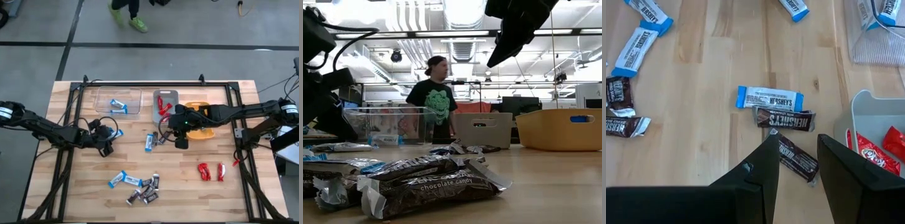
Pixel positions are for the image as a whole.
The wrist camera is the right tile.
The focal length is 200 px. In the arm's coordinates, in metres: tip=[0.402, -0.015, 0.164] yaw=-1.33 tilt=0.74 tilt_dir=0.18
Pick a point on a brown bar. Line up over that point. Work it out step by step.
Brown bar: pixel (797, 160)
Where the gripper would land: (785, 172)
Error right in the image: about 0.016 m
Error up in the image: about 0.015 m
Image right, in the arm's axes = (cos(yaw), sin(yaw)) = (cos(-1.33), sin(-1.33)) = (0.238, -0.971)
Image up, in the arm's axes = (-sin(yaw), cos(yaw)) = (0.971, 0.238)
Move = error right * image right + error up * image up = 0.016 * (0.238, -0.971) + 0.015 * (0.971, 0.238) = (0.018, -0.012) m
New position = tip + move = (0.402, -0.015) + (0.018, -0.012) = (0.420, -0.027) m
Length of the move = sqrt(0.018^2 + (-0.012)^2) = 0.022 m
Already lined up (within 0.02 m)? 0.022 >= 0.02, so no
